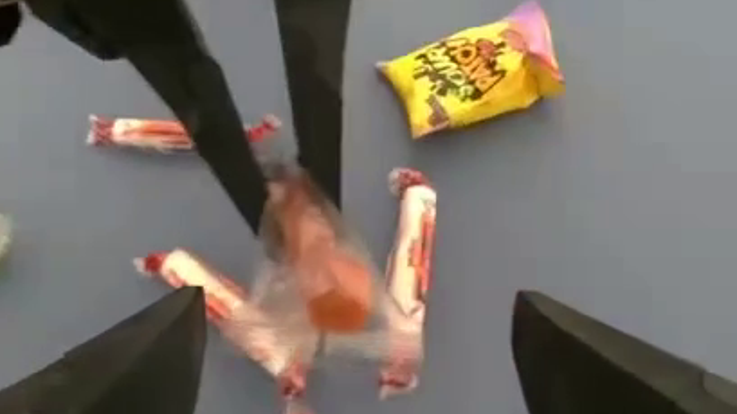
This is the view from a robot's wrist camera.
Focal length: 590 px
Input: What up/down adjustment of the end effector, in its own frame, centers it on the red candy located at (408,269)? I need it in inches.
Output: down: 1.2 inches
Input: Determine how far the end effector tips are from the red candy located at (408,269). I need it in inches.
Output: 3.5 inches
